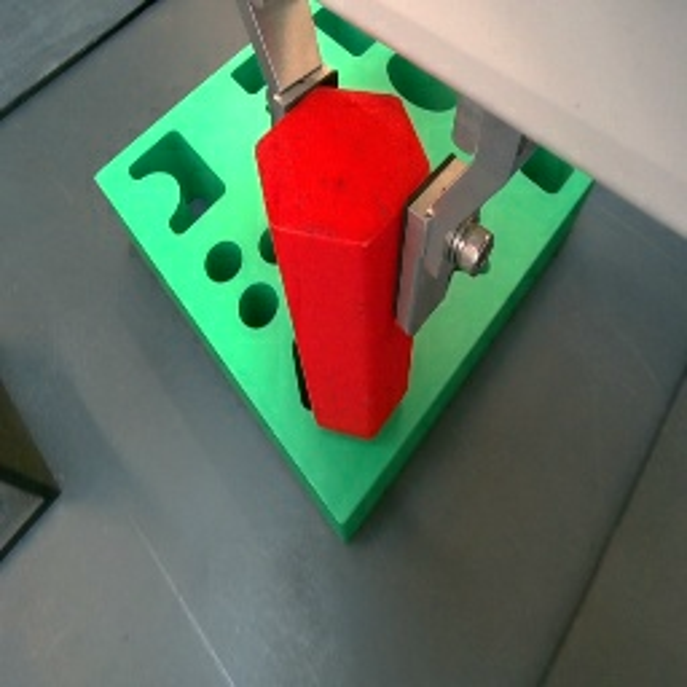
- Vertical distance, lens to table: 24 cm
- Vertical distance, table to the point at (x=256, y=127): 5 cm
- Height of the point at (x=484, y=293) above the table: 5 cm
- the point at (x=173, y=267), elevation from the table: 5 cm
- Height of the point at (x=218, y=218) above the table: 5 cm
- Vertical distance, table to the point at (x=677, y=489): 2 cm
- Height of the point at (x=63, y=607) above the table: 0 cm
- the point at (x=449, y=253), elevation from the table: 14 cm
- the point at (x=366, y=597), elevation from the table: 0 cm
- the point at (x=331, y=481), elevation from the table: 5 cm
